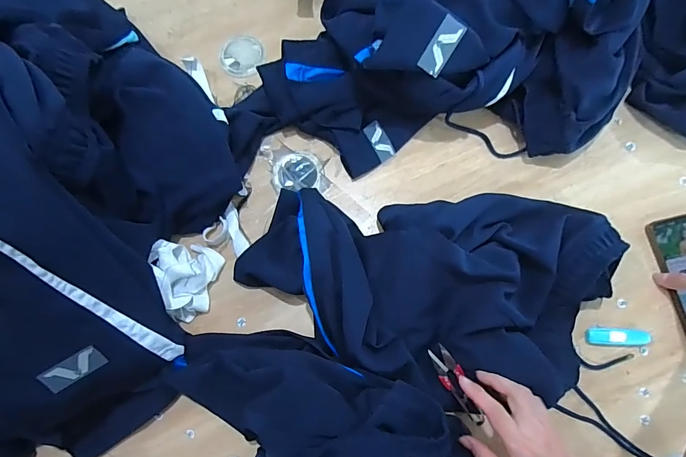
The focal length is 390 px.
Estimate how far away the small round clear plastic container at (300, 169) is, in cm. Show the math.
Edge pixels: (272, 171), (322, 171)
Real size ≈ 6.7 cm
Size in pixels = 322 - 272 = 50 px
Distance from the camera = focal length · real size / size in pixels = 390 · 6.7 / 50 = 52.3 cm
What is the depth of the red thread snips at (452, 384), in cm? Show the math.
Edge pixels: (434, 347), (481, 425)
Real size ≈ 10.4 cm
Size in pixels = √((481 - 434)² + (425 - 347)²) = 91 px
Distance from the camera = focal length · real size / size in pixels = 390 · 10.4 / 91 = 44.6 cm
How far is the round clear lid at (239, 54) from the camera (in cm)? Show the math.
Edge pixels: (219, 57), (265, 57)
Real size ≈ 6.4 cm
Size in pixels = 265 - 219 = 46 px
Distance from the camera = focal length · real size / size in pixels = 390 · 6.4 / 46 = 54.3 cm
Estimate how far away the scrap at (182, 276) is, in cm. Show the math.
Edge pixels: (186, 245), (186, 323)
Real size ≈ 9.6 cm
Size in pixels = 323 - 245 = 78 px
Distance from the camera = focal length · real size / size in pixels = 390 · 9.6 / 78 = 48.0 cm
